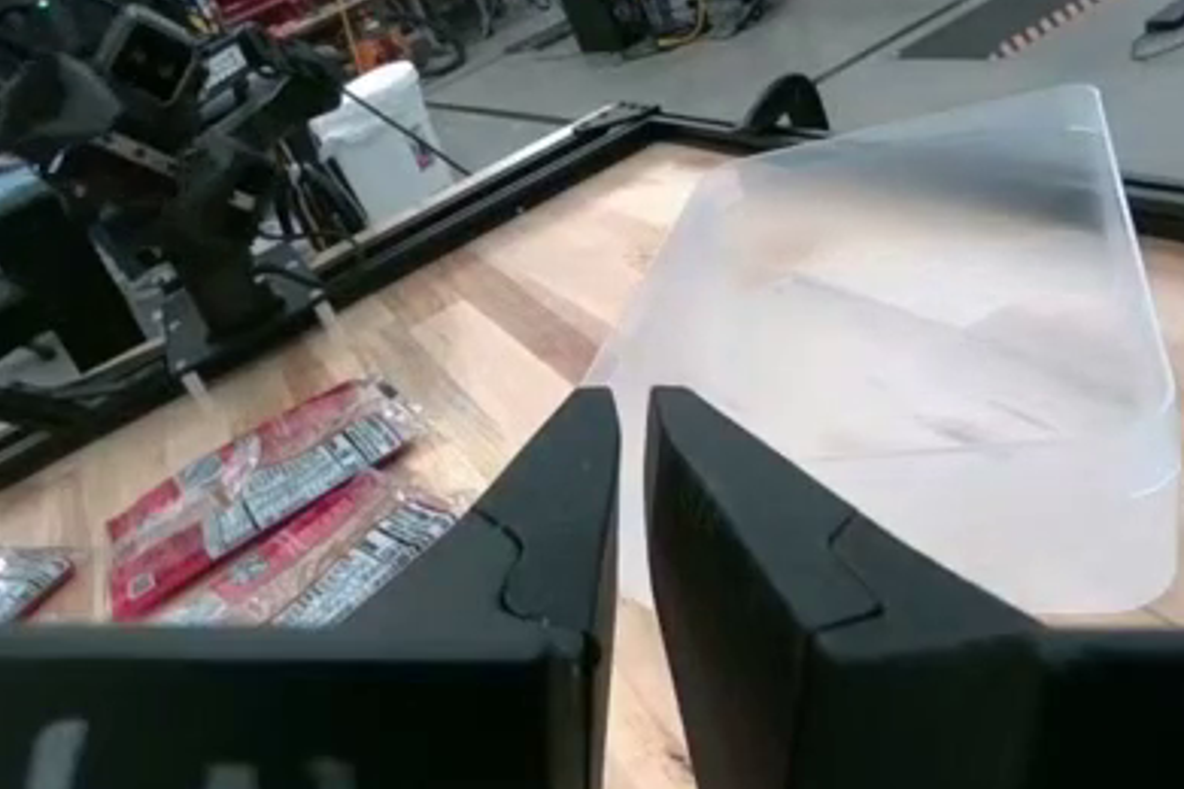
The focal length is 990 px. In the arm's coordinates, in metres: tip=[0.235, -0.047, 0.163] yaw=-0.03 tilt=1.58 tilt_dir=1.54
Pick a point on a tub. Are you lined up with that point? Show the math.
Tub: at (924, 368)
Going straight down, the gripper lands: below the picture
Error right in the picture ≈ 0.087 m
Error up in the picture ≈ 0.262 m
Picture right, in the arm's axes = (cos(yaw), sin(yaw)) = (cos(-0.03), sin(-0.03)) = (1.000, -0.030)
Picture up, in the arm's axes = (-sin(yaw), cos(yaw)) = (0.030, 1.000)
Move = error right × picture right + error up × picture up = 0.087 × (1.000, -0.030) + 0.262 × (0.030, 1.000) = (0.095, 0.259) m
New position = tip + move = (0.235, -0.047) + (0.095, 0.259) = (0.330, 0.212) m
Distance to move = √(0.095² + 0.259²) = 0.276 m
Lined up (within 0.02 m)? 0.276 ≥ 0.02, so no
